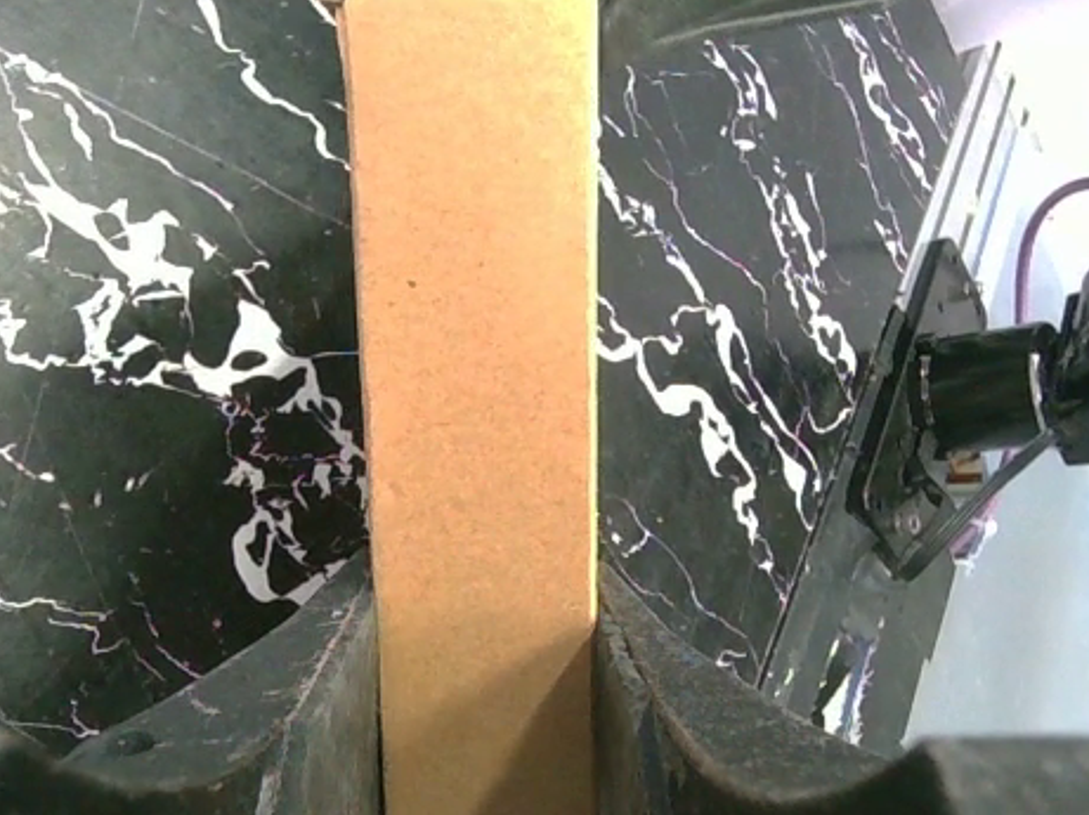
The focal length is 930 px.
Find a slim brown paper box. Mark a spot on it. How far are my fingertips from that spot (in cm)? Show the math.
Where the fingertips would meet: pixel (486, 585), depth ≈ 14.9 cm
Slim brown paper box: pixel (471, 46), depth ≈ 10.3 cm
Forward = object depth − fingertip depth = 10.3 − 14.9 = -4.6 cm
Right of the fingertips ≈ -0.1 cm
Down from the fingertips ≈ -6.6 cm
Total distance = √(forward² + right² + down²) = √((-4.6)² + (-0.1)² + (-6.6)²) = 8.0 cm
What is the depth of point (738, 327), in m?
0.383
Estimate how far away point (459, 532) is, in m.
0.116
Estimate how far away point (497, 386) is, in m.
0.112
